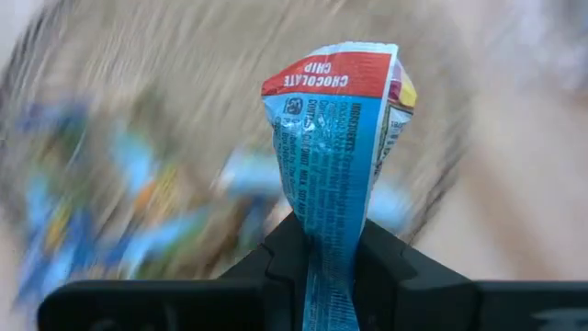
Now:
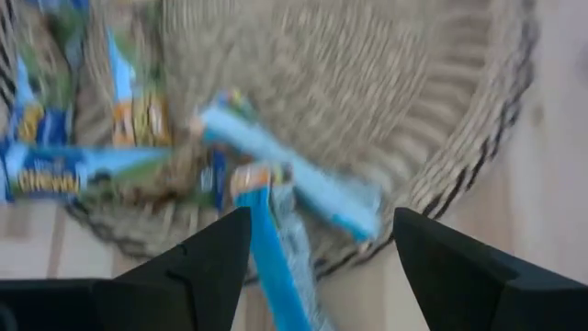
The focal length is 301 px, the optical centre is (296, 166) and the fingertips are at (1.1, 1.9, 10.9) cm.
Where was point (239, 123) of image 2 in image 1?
[259, 168]
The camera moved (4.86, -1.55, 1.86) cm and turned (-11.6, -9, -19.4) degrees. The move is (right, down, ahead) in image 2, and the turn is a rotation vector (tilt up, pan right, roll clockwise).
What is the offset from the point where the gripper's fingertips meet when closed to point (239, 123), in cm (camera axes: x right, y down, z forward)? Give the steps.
Same point in image 1: (259, 168)
Lens distortion: small
Corrected for the turn = (259, 168) rotated by (11.6, 9, 19.4) degrees = (317, 103)
Disparity in x = 317 - 239 = 78 px
Pixels from centre = 317 - 296 = 21 px
Depth = (focal length * move right - pixels from centre * move ahead) / disparity = (301 * 4.86 - 21 * 1.86) / 78 = (1462.86 - 39.06) / 78 = 1423.8 / 78 = 18.3 cm
Right of the camera = (x - centre x) * depth / focal length = (239 - 296) * 18.3 / 301 = -3.5 cm
Down from the camera = (y - centre y) * depth / focal length = (123 - 166) * 18.3 / 301 = -2.6 cm
From the fingertips = (right, down, depth) - fingertips = (-3.5, -2.6, 18.3) - (1.1, 1.9, 10.9) = (-4.6, -4.5, 7.4) cm
Between the fingers? no
